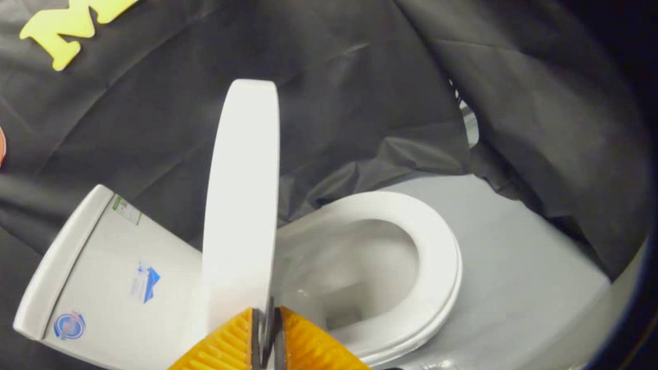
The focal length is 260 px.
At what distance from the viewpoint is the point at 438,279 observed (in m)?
0.327

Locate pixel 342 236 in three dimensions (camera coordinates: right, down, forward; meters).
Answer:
(0.028, 0.110, 0.497)

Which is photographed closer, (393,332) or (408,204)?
(393,332)

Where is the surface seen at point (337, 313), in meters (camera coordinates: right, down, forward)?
(0.037, 0.348, 0.563)

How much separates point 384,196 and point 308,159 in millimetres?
637

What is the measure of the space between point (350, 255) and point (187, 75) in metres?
0.784

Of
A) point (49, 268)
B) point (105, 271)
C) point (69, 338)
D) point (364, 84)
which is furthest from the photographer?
point (364, 84)

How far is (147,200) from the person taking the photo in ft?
2.976

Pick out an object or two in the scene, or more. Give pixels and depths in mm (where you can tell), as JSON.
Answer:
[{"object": "grey floor", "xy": [527, 266]}, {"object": "open bowl", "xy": [363, 266], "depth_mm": 519}, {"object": "white toilet lid", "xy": [242, 192]}, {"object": "white seat ring", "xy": [441, 259]}, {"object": "tank", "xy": [110, 282], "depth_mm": 279}, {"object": "black cloth wall", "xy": [354, 70], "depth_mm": 876}]

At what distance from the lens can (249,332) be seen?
0.099 m

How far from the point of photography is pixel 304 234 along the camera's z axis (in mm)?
488

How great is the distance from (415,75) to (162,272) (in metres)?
0.998

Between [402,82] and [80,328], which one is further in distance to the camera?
[402,82]

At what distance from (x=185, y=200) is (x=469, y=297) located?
1.098 meters

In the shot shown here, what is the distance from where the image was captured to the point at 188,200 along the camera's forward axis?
991 mm

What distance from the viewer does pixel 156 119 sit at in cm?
74.3

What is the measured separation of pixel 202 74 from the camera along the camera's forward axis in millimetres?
726

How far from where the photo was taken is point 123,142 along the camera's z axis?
0.727 metres
